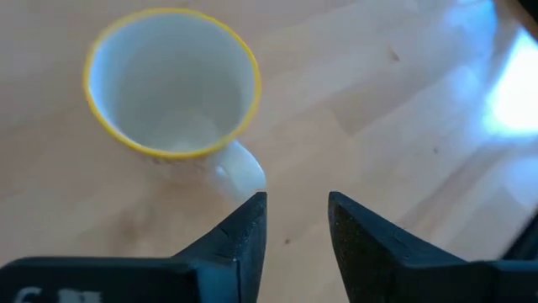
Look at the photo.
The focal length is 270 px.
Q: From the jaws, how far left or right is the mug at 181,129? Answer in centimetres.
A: Should be 8.9 cm left.
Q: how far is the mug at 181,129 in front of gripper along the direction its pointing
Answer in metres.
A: About 0.135 m, forward only.
